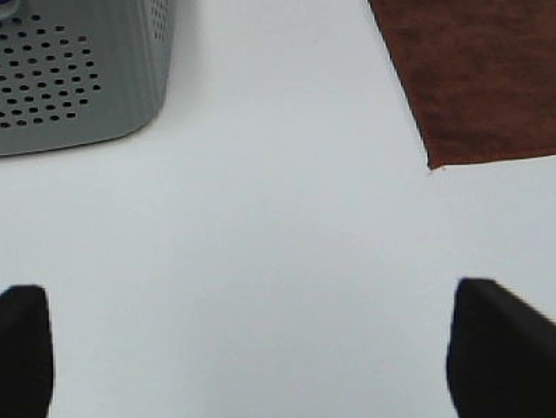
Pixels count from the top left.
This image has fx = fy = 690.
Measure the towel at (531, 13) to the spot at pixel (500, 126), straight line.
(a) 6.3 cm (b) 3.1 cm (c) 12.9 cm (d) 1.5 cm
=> c
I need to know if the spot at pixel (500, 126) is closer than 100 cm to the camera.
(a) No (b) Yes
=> b
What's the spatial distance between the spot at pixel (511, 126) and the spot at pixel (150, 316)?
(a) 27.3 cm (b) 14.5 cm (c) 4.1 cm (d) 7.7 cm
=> a
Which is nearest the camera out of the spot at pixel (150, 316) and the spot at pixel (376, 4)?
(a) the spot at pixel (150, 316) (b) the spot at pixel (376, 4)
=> a
